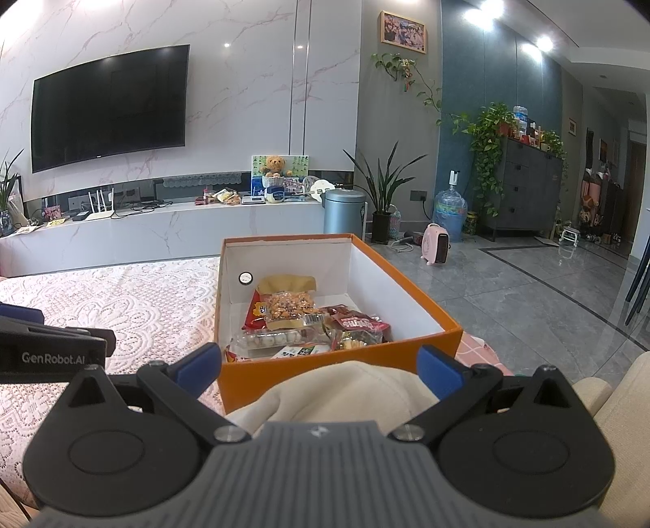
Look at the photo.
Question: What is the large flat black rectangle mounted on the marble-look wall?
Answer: A television

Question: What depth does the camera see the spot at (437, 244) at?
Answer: approximately 1.75 m

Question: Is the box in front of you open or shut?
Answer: Open

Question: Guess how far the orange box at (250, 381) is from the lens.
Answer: approximately 0.21 m

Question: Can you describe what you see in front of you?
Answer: My gripper is facing an orange and white box of packaged snacks in a living room, with a patterned cloth to the left and a television, potted plants and a dark cabinet in the background.

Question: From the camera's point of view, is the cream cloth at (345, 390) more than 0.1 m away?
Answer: yes

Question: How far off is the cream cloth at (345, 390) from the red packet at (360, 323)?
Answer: approximately 0.24 m

